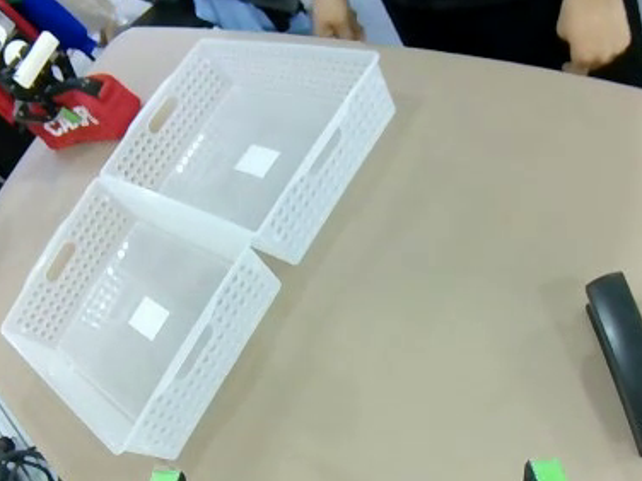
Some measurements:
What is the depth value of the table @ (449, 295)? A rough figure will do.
around 49cm
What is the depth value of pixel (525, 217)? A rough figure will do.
around 49cm
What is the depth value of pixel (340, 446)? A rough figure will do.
around 46cm
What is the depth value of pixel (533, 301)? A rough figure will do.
around 45cm
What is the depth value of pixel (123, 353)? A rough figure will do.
around 63cm
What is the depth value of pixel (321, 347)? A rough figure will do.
around 52cm
